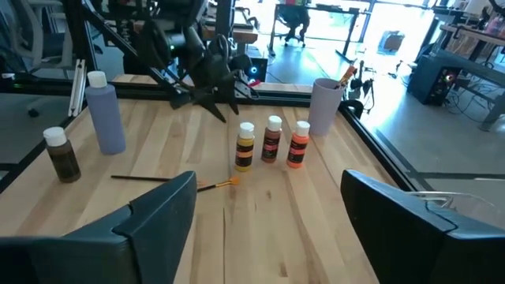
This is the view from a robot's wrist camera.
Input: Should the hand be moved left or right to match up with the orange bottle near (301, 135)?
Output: Right.
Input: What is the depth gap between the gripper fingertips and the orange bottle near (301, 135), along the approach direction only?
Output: 379 millimetres.
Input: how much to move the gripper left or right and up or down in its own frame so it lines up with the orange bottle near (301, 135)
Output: 87 millimetres right, 114 millimetres down.
